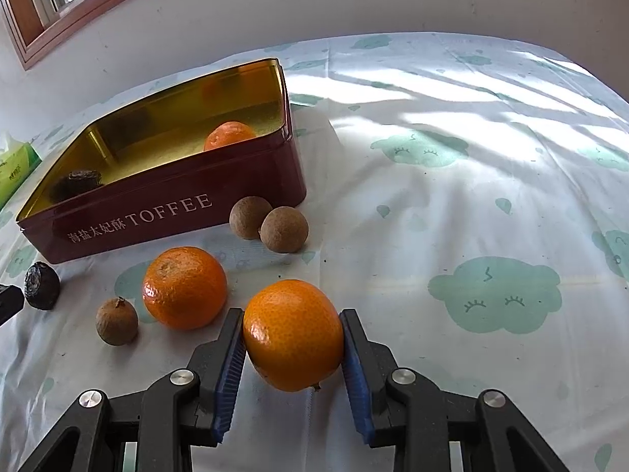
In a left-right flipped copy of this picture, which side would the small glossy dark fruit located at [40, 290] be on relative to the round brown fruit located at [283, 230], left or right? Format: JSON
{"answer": "right"}
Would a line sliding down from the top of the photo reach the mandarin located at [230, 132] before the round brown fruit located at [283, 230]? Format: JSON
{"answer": "yes"}
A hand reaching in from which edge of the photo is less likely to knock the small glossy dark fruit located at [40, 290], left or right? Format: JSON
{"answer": "right"}
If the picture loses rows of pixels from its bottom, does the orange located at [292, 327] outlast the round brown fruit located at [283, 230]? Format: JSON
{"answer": "no"}
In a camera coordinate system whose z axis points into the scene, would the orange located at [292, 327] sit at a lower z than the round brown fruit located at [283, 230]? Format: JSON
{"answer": "yes"}
